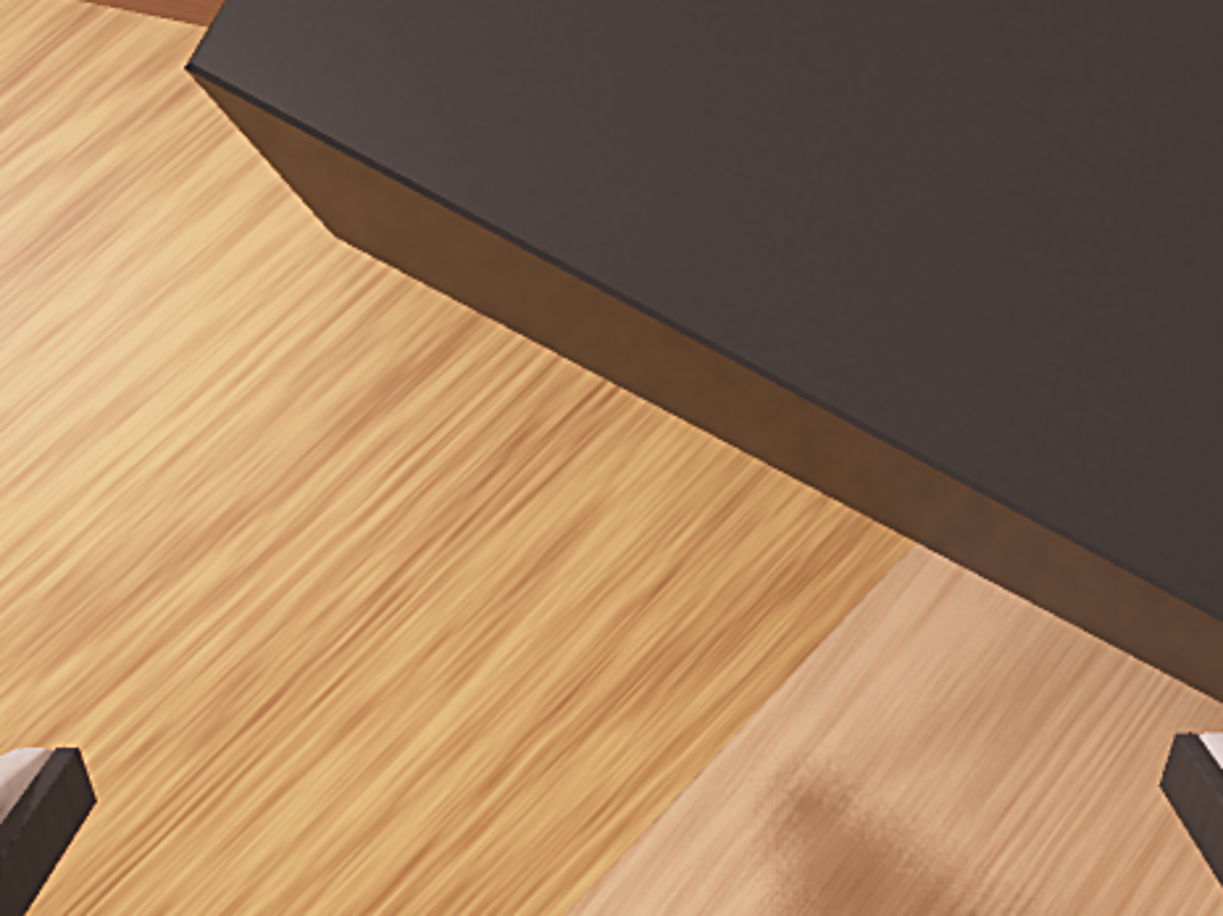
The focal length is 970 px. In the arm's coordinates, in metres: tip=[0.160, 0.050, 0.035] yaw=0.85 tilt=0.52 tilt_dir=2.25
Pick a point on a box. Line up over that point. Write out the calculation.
Box: pixel (885, 217)
Spot straight below the gripper: (589, 610)
Offset right in the image ≈ 0.034 m
Offset up in the image ≈ 0.060 m
Image right, in the arm's axes = (cos(yaw), sin(yaw)) = (cos(0.85), sin(0.85)) = (0.660, 0.751)
Image up, in the arm's axes = (-sin(yaw), cos(yaw)) = (-0.751, 0.660)
Move = offset right × image right + offset up × image up = 0.034 × (0.660, 0.751) + 0.060 × (-0.751, 0.660) = (-0.023, 0.065) m
New position = tip + move = (0.160, 0.050) + (-0.023, 0.065) = (0.137, 0.115) m
Distance to move = √((-0.023)² + 0.065²) = 0.069 m
Lined up before moving (within 0.02 m)? 0.069 ≥ 0.02, so no
